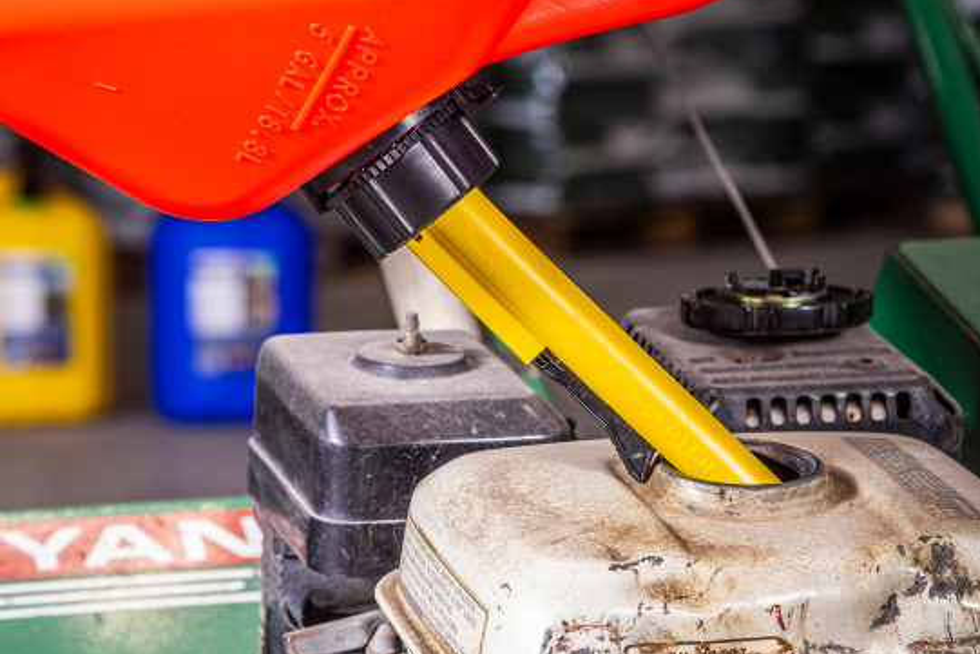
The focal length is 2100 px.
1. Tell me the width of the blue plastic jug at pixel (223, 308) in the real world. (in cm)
That'd be about 16.8 cm.
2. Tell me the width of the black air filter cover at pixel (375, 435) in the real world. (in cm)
That'd be about 12.0 cm.
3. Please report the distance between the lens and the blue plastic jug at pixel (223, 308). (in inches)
The blue plastic jug at pixel (223, 308) sits about 85.7 in away.
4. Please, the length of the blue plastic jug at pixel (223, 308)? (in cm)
Maybe 24.4 cm.
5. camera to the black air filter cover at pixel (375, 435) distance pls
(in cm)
86.4 cm or so.
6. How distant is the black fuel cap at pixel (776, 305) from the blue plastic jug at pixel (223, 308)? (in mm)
I'd say 1296 mm.
